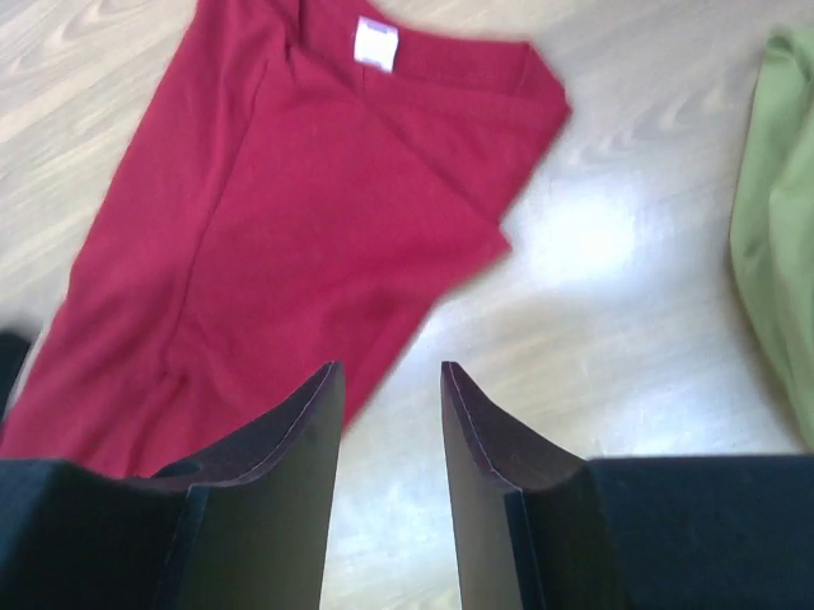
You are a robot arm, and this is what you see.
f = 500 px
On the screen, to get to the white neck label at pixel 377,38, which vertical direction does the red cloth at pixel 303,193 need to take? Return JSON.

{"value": "up"}

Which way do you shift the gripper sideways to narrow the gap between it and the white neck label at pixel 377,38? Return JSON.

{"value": "left"}

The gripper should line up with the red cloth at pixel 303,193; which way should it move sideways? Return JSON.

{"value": "left"}

